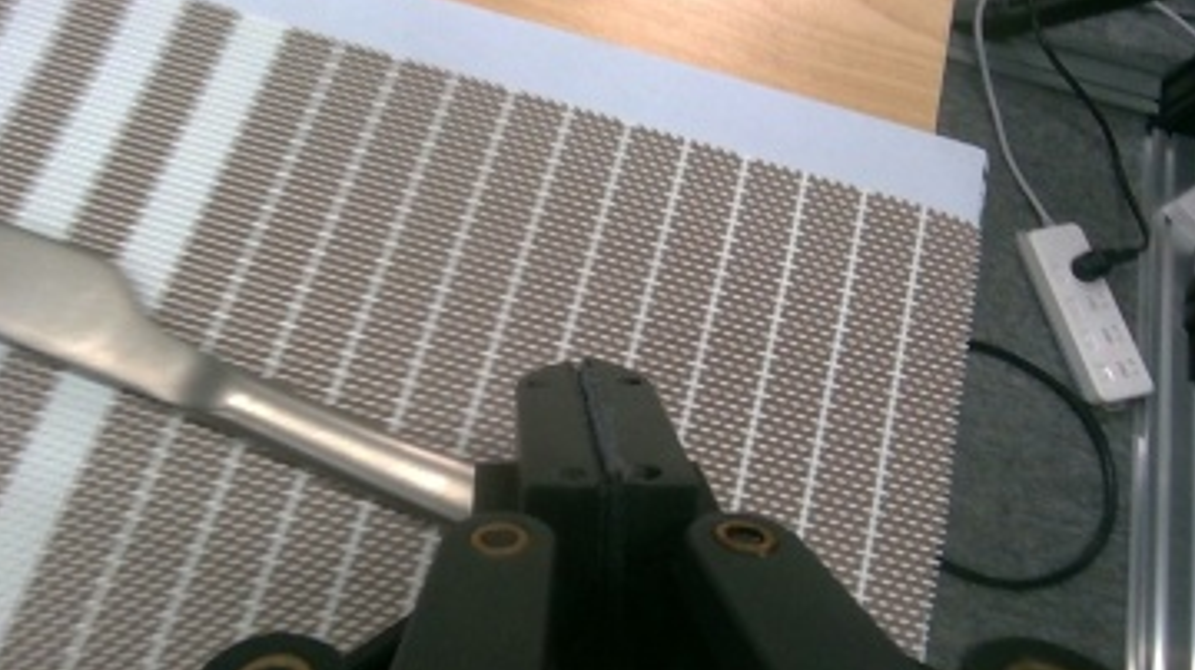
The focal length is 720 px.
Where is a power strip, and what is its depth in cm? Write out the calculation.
Location: (1103, 363)
Edges: (1044, 231), (1122, 400)
Span in the image = sqrt((1122 - 1044)^2 + (400 - 231)^2) = 186 px
Real span ≈ 21.2 cm
Distance = focal length * real span / span in the image = 720 * 21.2 / 186 = 82.1 cm
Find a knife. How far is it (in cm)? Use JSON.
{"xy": [28, 290], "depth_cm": 13.3}
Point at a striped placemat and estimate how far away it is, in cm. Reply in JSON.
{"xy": [406, 233], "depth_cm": 14.3}
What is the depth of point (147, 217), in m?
0.140
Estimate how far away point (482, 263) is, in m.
0.142
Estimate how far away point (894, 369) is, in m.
0.141
